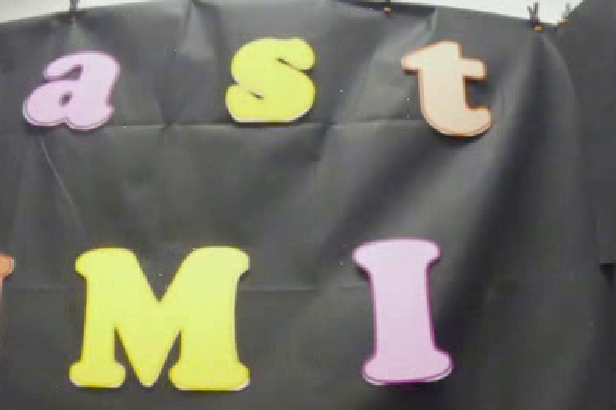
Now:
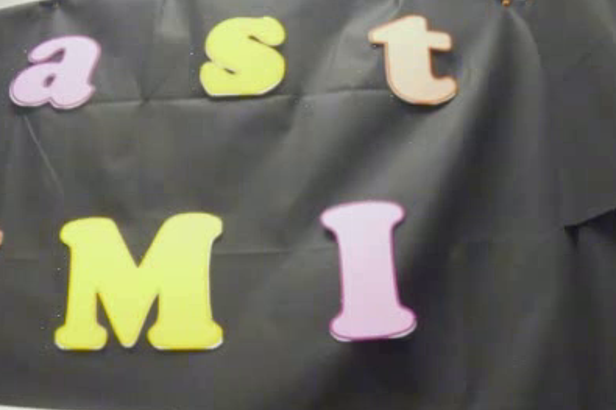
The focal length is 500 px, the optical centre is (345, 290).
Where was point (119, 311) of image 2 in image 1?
[138, 347]
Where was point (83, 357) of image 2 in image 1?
[100, 395]
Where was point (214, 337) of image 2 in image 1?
[240, 378]
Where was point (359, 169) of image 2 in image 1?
[392, 203]
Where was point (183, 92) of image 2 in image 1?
[207, 117]
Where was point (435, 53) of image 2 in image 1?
[470, 82]
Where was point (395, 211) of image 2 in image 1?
[430, 249]
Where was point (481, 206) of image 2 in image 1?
[516, 242]
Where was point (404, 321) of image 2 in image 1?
[440, 365]
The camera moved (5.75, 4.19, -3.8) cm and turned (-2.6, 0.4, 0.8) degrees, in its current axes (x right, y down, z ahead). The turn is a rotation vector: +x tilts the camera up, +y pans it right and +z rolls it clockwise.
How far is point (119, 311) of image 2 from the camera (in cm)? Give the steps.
In image 1: (138, 347)
Lens distortion: too large to triangulate
Estimated depth: about 94.9 cm
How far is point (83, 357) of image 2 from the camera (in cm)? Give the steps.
In image 1: (100, 395)
Lens distortion: too large to triangulate
Estimated depth: about 92.2 cm
